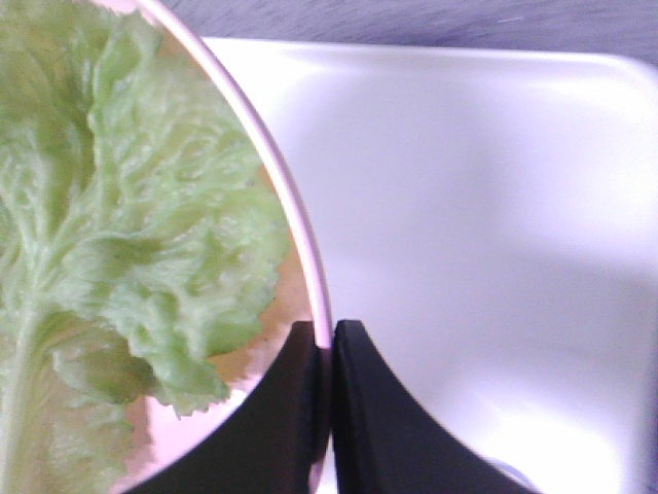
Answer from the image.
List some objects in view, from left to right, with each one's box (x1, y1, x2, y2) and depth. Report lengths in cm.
1. green lettuce leaf: [0, 0, 288, 494]; 13.3 cm
2. white sink: [209, 40, 658, 494]; 21.2 cm

